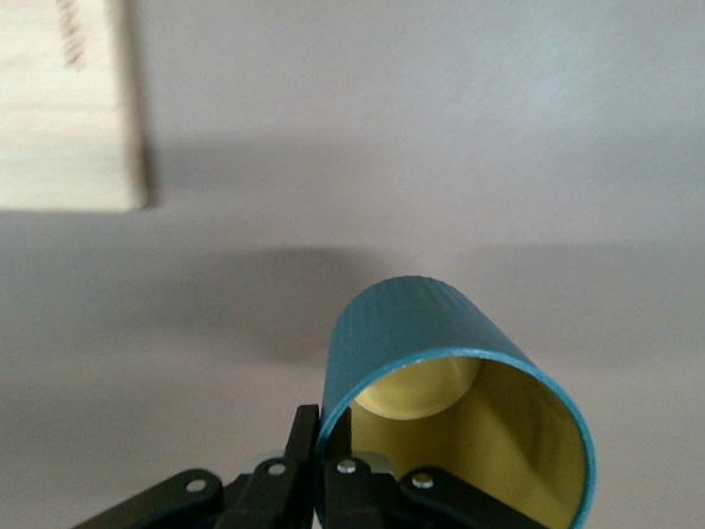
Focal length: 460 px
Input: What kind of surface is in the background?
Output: A plain, smooth grey surface
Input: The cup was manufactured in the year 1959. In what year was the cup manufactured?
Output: 1959
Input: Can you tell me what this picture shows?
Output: A black gripper is holding the rim of a blue cup with a yellow inside above a plain grey surface, with part of a pale wooden piece at the upper left.
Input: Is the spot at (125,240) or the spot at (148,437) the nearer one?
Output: the spot at (125,240)
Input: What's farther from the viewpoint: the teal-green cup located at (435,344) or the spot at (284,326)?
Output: the spot at (284,326)
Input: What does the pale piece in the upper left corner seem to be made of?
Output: Wood
